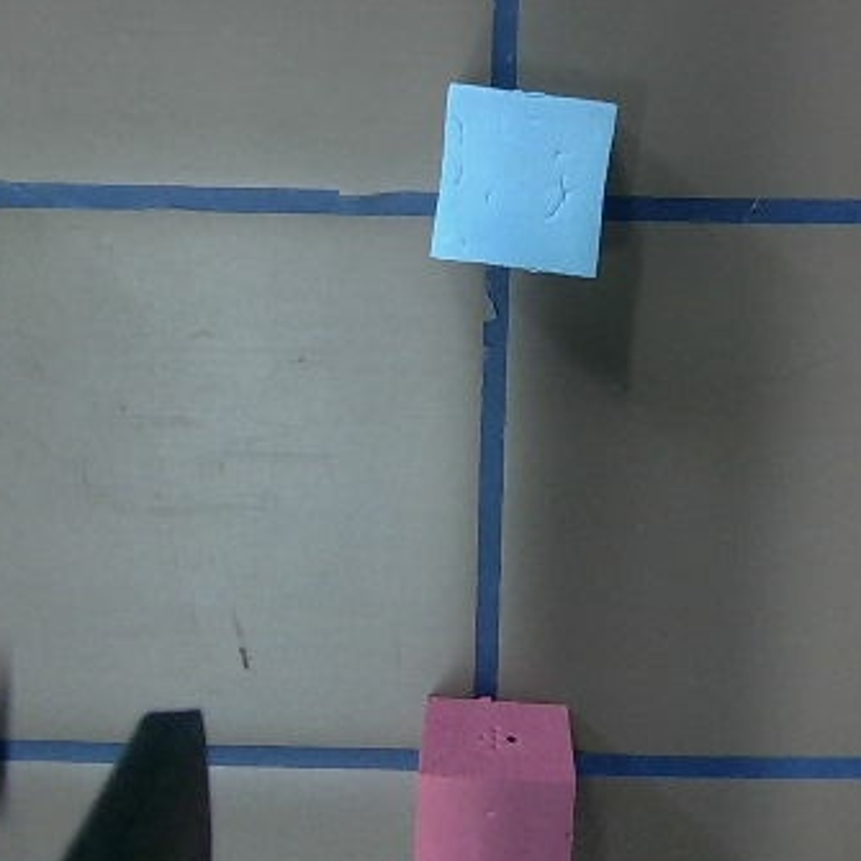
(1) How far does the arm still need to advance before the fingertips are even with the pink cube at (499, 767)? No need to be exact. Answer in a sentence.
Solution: The pink cube at (499, 767) is 28 centimetres ahead.
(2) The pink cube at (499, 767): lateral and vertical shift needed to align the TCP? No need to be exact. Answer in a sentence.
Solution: It needs 0 centimetres left and 15 centimetres down.
